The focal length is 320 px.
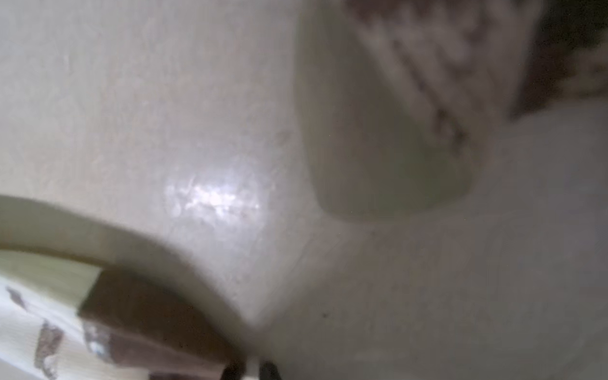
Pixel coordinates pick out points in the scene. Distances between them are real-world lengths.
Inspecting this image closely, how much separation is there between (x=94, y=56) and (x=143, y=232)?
0.138ft

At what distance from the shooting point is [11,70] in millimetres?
69

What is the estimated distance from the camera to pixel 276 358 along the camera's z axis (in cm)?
9.3

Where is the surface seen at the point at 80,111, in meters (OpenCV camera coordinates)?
(-0.054, -0.018, 0.071)

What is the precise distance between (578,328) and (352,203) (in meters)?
0.050

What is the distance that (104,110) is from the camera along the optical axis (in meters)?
0.070

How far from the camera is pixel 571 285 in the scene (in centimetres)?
7.1

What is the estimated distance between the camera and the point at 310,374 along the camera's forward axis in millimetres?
93

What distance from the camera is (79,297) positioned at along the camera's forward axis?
8.6cm

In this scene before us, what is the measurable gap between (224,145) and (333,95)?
2.5cm

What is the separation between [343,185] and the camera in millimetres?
69

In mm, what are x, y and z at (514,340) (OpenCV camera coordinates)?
(44, 31, 78)

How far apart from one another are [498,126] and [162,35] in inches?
2.49

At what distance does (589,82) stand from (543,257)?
0.030 m

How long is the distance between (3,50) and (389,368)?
12.0cm

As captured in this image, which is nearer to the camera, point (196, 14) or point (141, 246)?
point (196, 14)

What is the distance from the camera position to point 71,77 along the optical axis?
0.222 ft

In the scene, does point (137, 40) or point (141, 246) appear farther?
point (141, 246)

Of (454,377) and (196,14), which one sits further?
(454,377)

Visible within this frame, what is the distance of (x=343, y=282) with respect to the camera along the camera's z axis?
0.079 meters

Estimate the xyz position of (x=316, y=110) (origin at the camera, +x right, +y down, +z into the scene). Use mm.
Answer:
(2, -14, 64)
